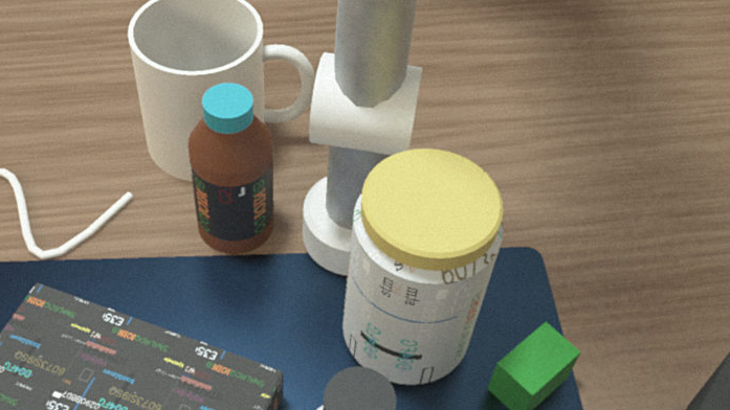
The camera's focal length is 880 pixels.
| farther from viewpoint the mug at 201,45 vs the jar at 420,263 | the mug |
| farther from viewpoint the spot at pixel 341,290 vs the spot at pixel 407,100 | the spot at pixel 341,290 |
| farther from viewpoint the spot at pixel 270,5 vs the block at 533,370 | the spot at pixel 270,5 |
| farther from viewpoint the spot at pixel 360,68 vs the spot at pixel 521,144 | the spot at pixel 521,144 |
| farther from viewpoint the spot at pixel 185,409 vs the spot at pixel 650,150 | the spot at pixel 650,150 |
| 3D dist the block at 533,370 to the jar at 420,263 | 123 mm |
